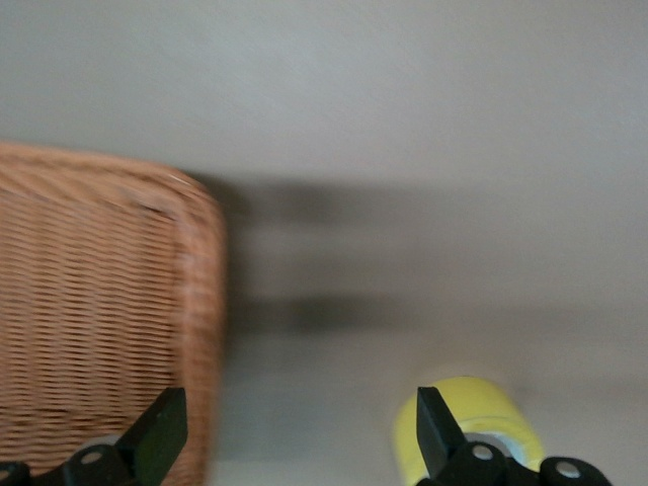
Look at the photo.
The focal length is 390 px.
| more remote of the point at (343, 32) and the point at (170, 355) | The point at (170, 355) |
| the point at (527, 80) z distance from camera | 0.266 meters |
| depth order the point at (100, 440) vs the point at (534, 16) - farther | The point at (100, 440) |
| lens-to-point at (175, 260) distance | 0.282 meters |
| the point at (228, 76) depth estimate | 0.254 meters |
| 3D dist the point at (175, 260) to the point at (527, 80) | 0.276 meters |
